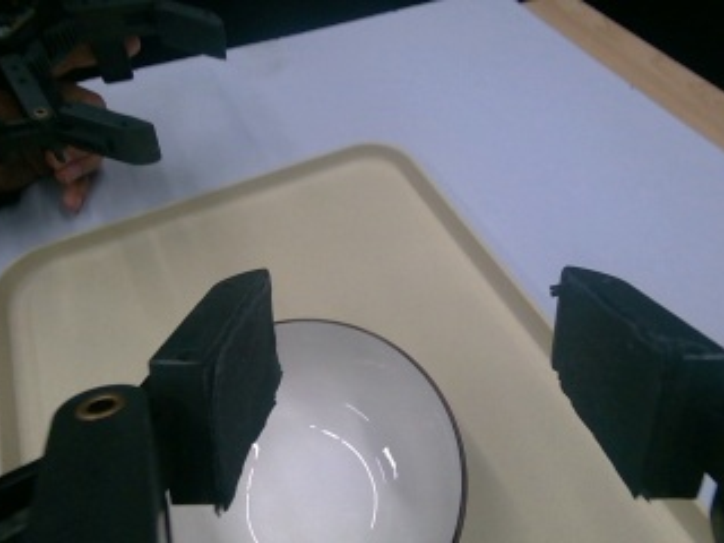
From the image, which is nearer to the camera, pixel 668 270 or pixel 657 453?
pixel 657 453

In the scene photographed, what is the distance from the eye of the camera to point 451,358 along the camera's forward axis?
0.26 m

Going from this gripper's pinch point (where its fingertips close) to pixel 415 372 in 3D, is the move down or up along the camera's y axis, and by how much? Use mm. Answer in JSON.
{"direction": "down", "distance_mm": 33}

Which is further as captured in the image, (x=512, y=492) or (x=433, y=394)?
(x=512, y=492)

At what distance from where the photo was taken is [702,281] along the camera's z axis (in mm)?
295

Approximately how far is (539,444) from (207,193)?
9.63 inches

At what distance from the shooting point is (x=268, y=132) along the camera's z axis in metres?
0.38

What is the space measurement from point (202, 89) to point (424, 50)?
7.87 inches

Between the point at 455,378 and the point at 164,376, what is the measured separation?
8.14 inches

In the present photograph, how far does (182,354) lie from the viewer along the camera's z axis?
0.07 metres

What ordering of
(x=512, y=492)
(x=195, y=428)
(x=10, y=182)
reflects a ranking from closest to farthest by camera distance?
(x=195, y=428) → (x=512, y=492) → (x=10, y=182)

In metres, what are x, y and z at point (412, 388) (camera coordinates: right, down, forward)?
(0.020, 0.045, 0.191)

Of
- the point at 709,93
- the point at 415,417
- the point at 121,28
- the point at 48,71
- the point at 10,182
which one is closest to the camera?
the point at 415,417

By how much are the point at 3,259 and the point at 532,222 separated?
33.3 cm

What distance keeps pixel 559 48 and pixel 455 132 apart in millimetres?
167

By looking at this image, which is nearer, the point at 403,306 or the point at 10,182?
the point at 403,306

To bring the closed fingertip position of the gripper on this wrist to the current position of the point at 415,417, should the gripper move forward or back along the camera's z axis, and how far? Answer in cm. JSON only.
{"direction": "forward", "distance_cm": 7.5}

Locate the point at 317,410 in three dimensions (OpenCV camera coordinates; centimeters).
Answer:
(-1.8, 5.7, 20.1)

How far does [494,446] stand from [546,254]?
13.1 centimetres

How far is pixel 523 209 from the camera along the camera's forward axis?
0.33 metres

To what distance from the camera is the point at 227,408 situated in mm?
73

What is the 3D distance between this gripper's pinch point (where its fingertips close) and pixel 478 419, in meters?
0.15

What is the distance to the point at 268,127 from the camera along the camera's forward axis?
0.38 m

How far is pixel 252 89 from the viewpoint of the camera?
0.41m

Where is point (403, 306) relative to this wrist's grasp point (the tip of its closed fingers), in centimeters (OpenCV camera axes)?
(1.3, 1.4, 17.0)

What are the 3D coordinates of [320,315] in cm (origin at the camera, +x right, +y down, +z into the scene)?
(-2.3, 2.5, 27.8)

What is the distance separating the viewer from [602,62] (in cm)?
47.0
